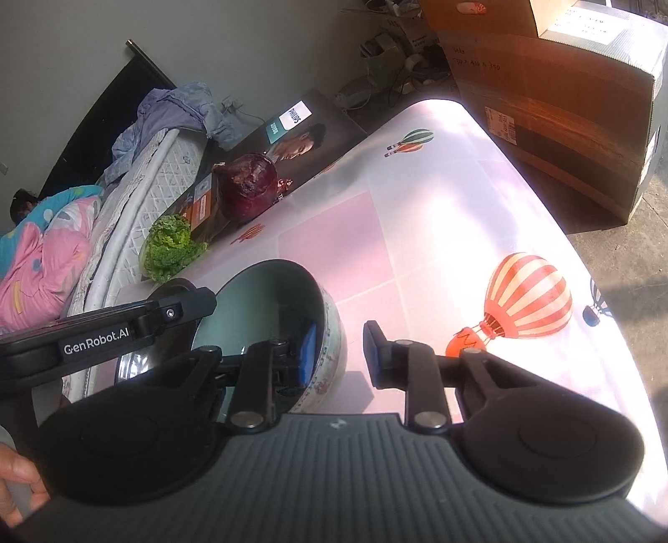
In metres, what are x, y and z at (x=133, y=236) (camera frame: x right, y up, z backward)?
(-0.584, 0.056, -0.754)

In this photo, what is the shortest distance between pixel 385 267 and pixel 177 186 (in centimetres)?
107.4

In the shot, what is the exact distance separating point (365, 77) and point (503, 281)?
147.9 cm

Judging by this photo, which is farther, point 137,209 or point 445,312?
point 137,209

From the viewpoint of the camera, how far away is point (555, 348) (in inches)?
5.32

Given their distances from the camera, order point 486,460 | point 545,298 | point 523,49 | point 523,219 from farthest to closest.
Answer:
point 523,49 > point 523,219 > point 545,298 > point 486,460

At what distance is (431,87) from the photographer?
3.284 ft

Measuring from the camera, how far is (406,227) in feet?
0.74

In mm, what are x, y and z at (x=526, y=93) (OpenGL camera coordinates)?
(414, 357, -527)

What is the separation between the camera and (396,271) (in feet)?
0.69

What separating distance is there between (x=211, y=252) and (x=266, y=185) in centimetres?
12.2

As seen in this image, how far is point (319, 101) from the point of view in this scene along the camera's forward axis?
561mm

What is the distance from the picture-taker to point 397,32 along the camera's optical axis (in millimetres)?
1016

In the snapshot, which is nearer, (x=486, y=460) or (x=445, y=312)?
(x=486, y=460)

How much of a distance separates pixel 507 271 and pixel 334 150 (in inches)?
12.66

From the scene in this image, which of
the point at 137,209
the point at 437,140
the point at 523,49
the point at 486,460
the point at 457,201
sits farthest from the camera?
the point at 137,209

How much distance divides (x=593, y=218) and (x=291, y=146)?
701 millimetres

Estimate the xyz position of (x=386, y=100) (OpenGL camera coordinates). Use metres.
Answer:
(0.218, 0.700, -1.283)

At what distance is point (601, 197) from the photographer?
528 mm

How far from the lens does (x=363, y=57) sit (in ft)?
3.71

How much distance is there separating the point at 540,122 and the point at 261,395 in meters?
0.77

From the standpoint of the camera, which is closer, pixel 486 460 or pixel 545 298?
pixel 486 460

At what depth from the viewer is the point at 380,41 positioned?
1110mm
